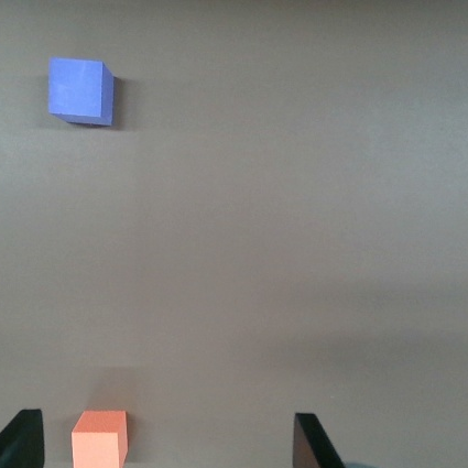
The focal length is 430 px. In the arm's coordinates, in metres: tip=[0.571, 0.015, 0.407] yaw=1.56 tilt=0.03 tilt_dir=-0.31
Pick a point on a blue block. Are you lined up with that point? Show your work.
Blue block: pixel (82, 83)
Spot straight below the gripper: (192, 267)
Gap right in the picture ≈ -0.119 m
Gap up in the picture ≈ 0.220 m
Picture right, in the arm's axes = (cos(yaw), sin(yaw)) = (cos(1.56), sin(1.56)) = (0.011, 1.000)
Picture up, in the arm's axes = (-sin(yaw), cos(yaw)) = (-1.000, 0.011)
Move = gap right × picture right + gap up × picture up = -0.119 × (0.011, 1.000) + 0.220 × (-1.000, 0.011) = (-0.221, -0.117) m
Goal = tip + move = (0.571, 0.015) + (-0.221, -0.117) = (0.350, -0.102) m
Length of the move = √((-0.221)² + (-0.117)²) = 0.250 m
Lined up (within 0.02 m)? 0.250 ≥ 0.02, so no
